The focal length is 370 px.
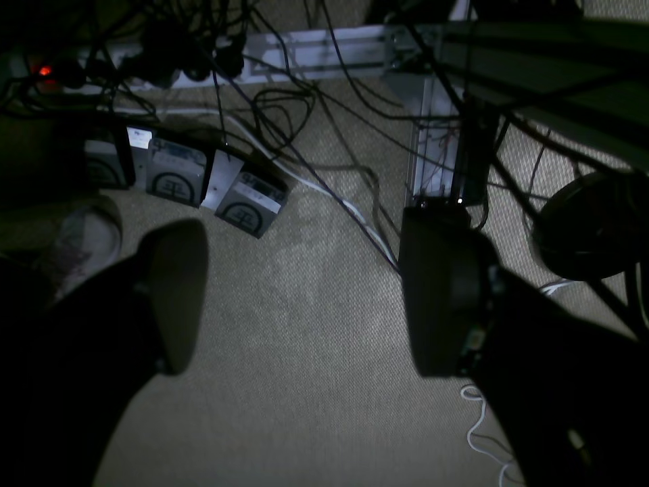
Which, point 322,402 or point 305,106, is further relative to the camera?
point 322,402

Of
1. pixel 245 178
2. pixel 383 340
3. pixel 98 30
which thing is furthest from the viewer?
pixel 383 340

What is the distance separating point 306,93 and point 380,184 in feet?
0.62

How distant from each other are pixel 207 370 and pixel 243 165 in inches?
21.76

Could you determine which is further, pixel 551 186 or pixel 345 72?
pixel 551 186

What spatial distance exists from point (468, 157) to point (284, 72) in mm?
279

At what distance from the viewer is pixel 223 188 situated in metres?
0.60

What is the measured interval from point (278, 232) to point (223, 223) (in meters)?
0.10

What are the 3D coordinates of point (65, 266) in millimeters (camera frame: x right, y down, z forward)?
(-451, 40, 619)

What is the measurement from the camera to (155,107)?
54.3cm

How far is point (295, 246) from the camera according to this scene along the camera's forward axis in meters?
0.69

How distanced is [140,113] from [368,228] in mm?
414

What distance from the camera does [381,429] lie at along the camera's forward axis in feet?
3.27

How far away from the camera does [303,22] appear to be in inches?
19.74

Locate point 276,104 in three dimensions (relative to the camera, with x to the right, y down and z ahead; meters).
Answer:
(-0.073, -0.209, 0.553)

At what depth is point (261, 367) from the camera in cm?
87.4

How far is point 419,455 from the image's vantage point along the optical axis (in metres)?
1.06

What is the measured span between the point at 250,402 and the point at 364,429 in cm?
32.0

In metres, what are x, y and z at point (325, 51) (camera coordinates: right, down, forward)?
(0.001, -0.238, 0.457)

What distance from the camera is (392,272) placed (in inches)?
28.41

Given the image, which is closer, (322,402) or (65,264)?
(65,264)

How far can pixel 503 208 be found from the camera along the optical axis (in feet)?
2.27

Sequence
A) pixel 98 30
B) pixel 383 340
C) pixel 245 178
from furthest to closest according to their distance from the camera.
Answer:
pixel 383 340
pixel 245 178
pixel 98 30
